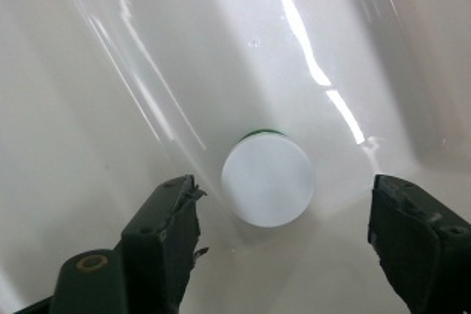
- the white-capped bottle near (266, 179) physical width: 3.9 centimetres
